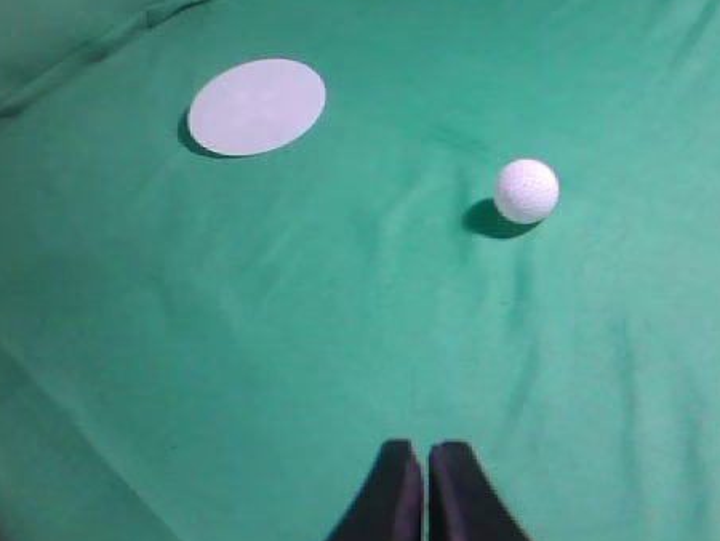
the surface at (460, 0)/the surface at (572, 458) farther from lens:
surface at (460, 0)
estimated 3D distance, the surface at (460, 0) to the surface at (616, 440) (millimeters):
502
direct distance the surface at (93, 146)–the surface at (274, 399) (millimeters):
378
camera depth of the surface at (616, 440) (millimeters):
377
